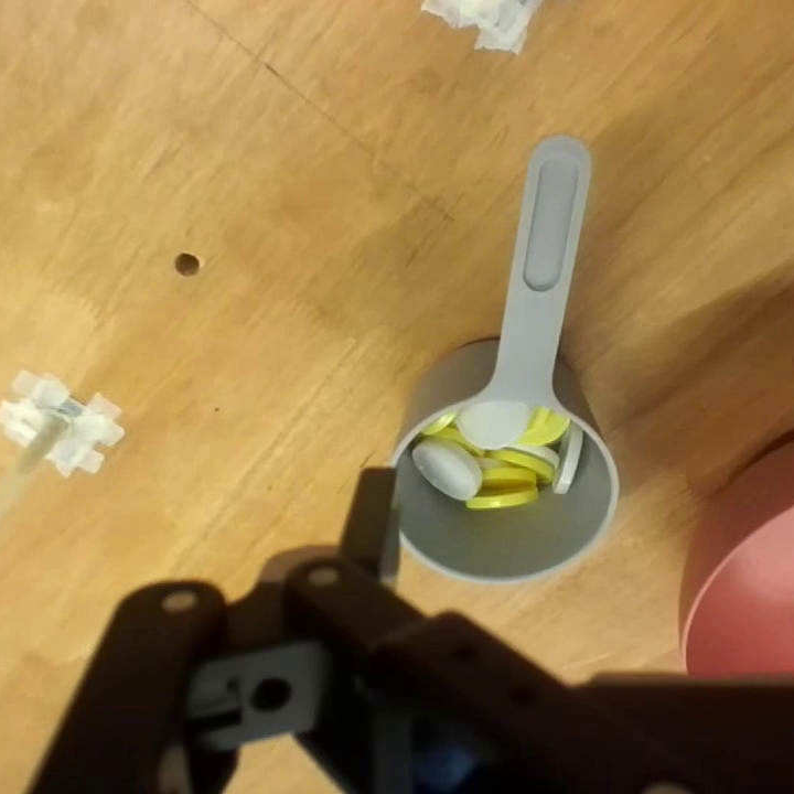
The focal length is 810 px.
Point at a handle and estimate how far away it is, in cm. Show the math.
Pixel: (561, 167)
Edge pixels: (516, 400), (568, 137)
Apparent size = √((568 − 516)² + (400 − 137)²) = 268 px
True size ≈ 8.6 cm
Depth = focal length × true size ÷ apparent size = 810 × 8.6 ÷ 268 = 26.0 cm
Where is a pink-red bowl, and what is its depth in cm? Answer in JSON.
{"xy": [772, 621], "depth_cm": 38.8}
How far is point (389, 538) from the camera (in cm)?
13.4
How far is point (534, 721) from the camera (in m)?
0.080
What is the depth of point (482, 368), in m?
0.288
